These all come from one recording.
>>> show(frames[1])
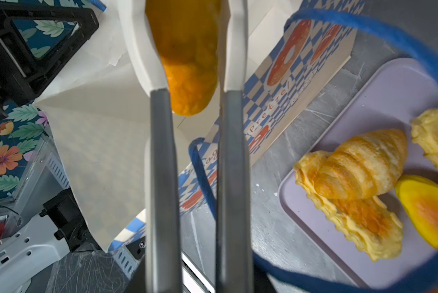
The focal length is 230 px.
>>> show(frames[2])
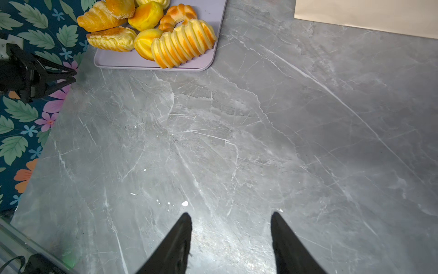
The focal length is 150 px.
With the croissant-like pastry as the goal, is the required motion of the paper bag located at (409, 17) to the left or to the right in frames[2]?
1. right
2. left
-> 2
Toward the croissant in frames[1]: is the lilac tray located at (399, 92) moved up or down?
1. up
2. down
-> 2
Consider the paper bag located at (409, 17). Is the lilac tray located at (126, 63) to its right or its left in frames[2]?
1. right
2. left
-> 2
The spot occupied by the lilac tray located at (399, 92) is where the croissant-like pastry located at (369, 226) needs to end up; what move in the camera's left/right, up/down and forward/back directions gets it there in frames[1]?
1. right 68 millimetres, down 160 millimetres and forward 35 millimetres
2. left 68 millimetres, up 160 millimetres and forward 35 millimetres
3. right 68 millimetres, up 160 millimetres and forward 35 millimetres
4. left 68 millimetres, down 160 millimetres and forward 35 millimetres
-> 3
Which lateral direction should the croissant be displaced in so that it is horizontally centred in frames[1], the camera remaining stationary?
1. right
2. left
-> 2
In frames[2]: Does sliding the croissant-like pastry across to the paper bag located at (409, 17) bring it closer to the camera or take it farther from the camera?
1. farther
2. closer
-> 2
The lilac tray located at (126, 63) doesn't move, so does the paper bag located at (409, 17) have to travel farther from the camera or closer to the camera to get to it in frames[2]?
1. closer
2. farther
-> 2
